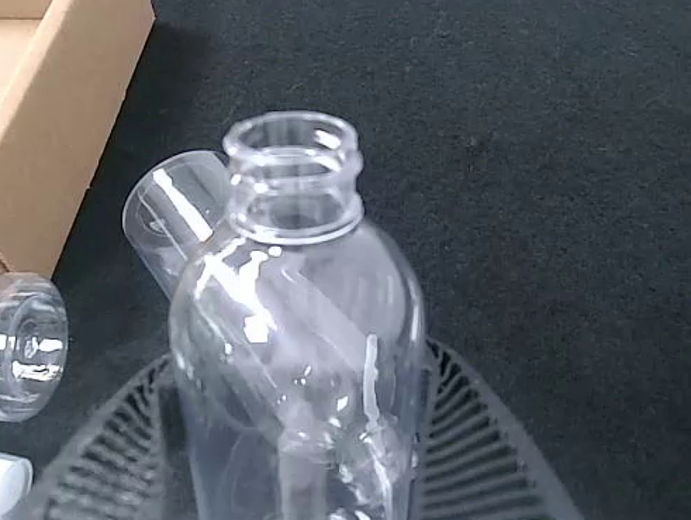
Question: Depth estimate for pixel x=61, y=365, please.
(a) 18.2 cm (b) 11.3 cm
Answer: (a)

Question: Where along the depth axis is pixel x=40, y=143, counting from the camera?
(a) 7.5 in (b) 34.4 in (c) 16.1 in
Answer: (a)

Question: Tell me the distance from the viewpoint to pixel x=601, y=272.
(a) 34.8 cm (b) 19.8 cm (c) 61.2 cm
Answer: (b)

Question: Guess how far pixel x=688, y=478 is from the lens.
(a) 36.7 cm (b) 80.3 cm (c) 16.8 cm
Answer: (c)

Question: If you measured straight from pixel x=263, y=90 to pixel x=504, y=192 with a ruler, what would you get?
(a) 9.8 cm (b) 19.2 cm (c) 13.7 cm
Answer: (a)

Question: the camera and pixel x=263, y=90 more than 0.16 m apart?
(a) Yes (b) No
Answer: (a)

